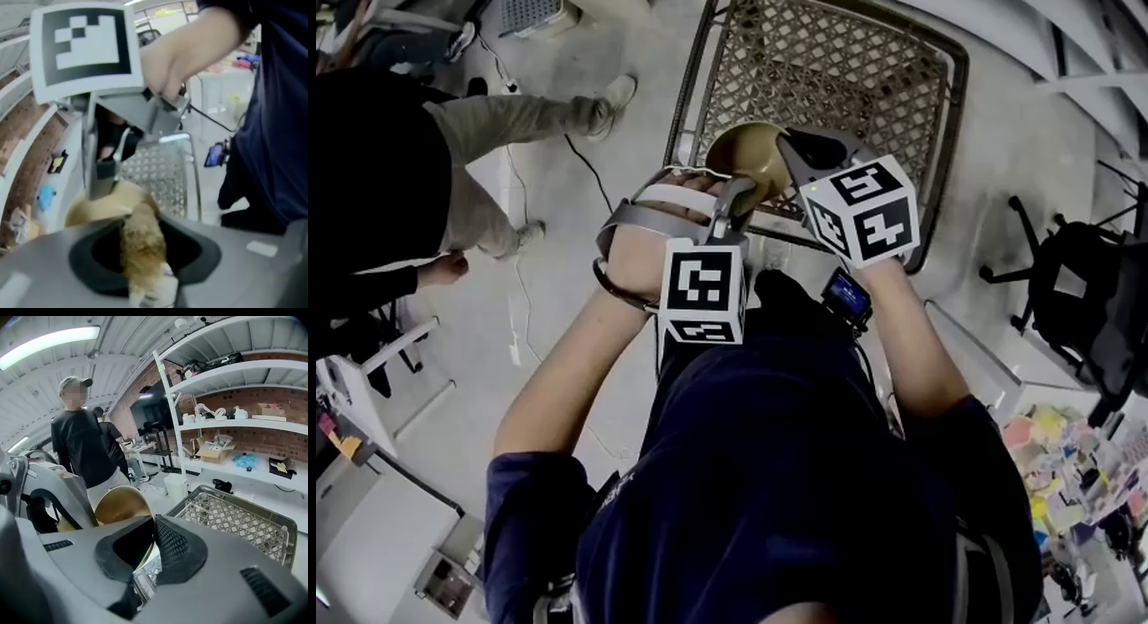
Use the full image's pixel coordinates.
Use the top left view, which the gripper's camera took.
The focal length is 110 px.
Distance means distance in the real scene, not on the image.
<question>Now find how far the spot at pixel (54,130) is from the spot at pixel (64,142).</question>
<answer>41.5 cm</answer>
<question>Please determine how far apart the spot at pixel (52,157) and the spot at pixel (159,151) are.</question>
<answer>112.8 cm</answer>
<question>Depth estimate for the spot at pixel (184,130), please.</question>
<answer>137.8 cm</answer>
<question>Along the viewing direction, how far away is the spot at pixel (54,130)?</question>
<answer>116.9 cm</answer>
